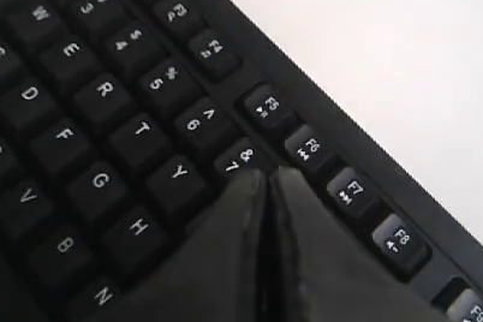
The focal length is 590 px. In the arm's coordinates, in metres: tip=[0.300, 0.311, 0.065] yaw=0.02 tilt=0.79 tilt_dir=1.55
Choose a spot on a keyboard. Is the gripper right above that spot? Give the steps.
Keyboard: pixel (57, 89)
Spot straight below the gripper: (247, 284)
Offset right in the picture ≈ -0.064 m
Offset up in the picture ≈ 0.057 m
Picture right, in the arm's axes = (cos(yaw), sin(yaw)) = (cos(0.02), sin(0.02)) = (1.000, 0.020)
Picture up, in the arm's axes = (-sin(yaw), cos(yaw)) = (-0.020, 1.000)
Move = offset right × picture right + offset up × picture up = -0.064 × (1.000, 0.020) + 0.057 × (-0.020, 1.000) = (-0.065, 0.056) m
Goal = tip + move = (0.300, 0.311) + (-0.065, 0.056) = (0.235, 0.367) m
Distance to move = √((-0.065)² + 0.056²) = 0.086 m
Lined up (within 0.02 m)? 0.086 ≥ 0.02, so no
